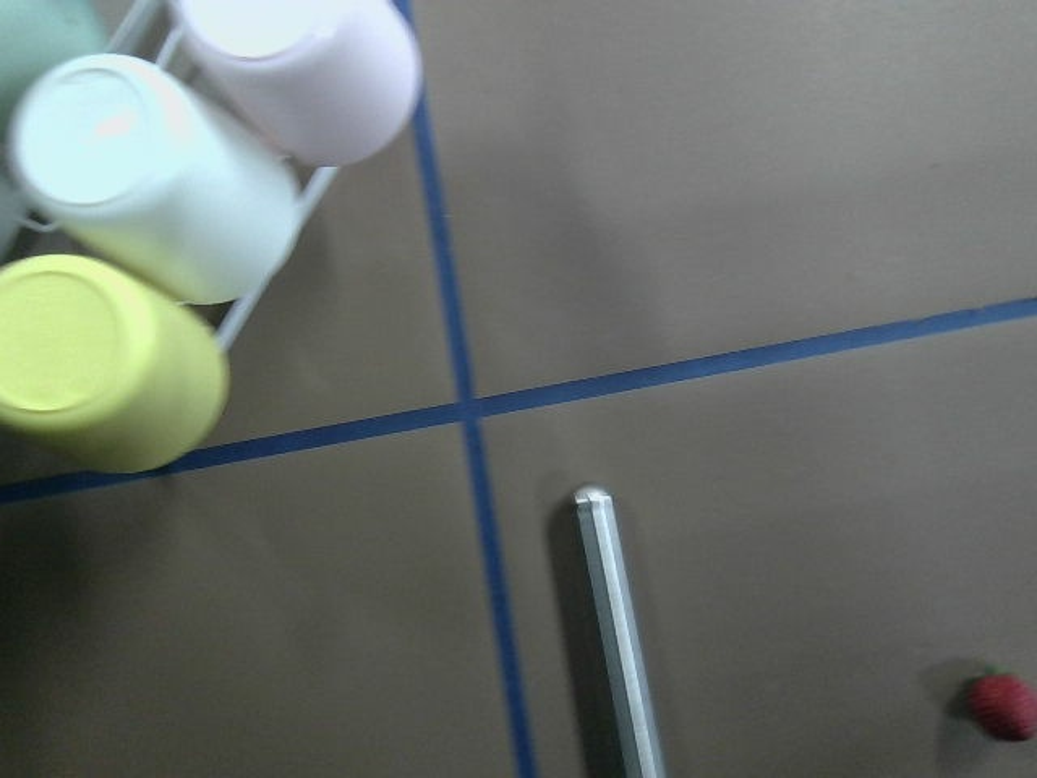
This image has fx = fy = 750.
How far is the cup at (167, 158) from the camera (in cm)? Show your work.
Actual size ≈ 6.1 cm
Endpoints: (104, 253), (205, 102)
Size in pixels = √((205 - 104)² + (253 - 102)²) = 182 px
Depth = focal length · actual size / size in pixels = 750 · 6.1 / 182 = 25.1 cm
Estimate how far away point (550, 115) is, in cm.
39.2
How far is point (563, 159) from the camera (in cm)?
39.1
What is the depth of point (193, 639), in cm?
37.8
